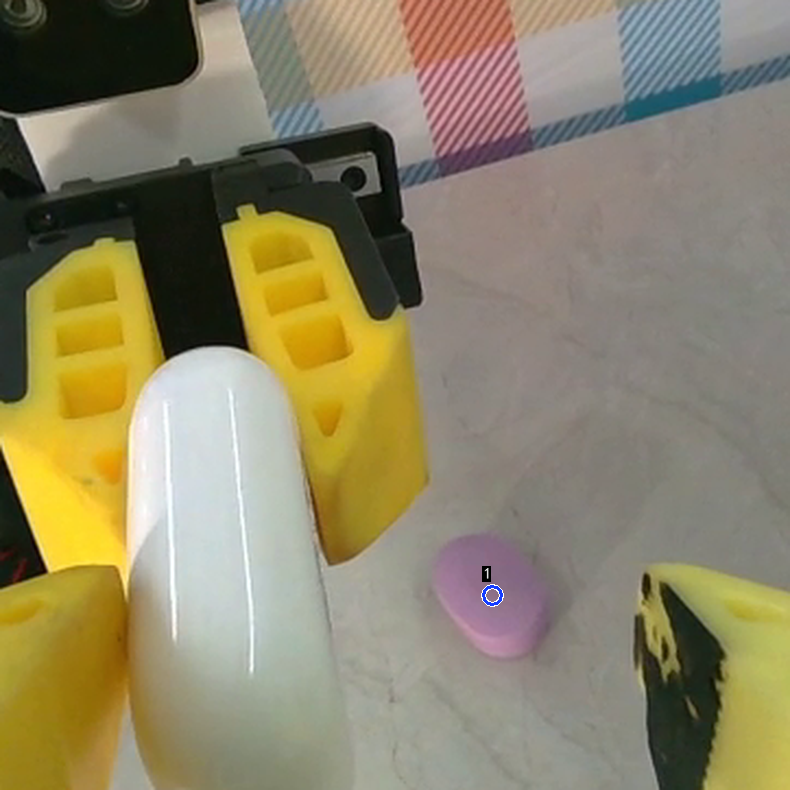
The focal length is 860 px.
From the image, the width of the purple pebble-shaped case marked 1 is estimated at 2.4 in.
